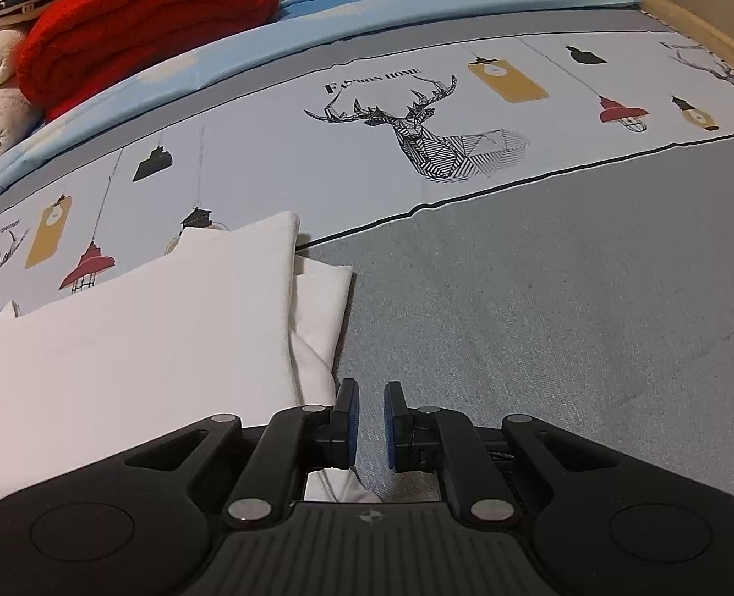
- point 167,192 depth estimate: 40.6 centimetres
- point 343,160 distance to camera: 38.1 centimetres
- nearer of point 112,417 and point 399,43: Point 112,417
- line length point 385,274 to point 343,160: 14.7 centimetres
- closer to camera (point 707,333 vs point 360,119): Point 707,333
- camera-to-point 385,274 distance: 29.7 centimetres
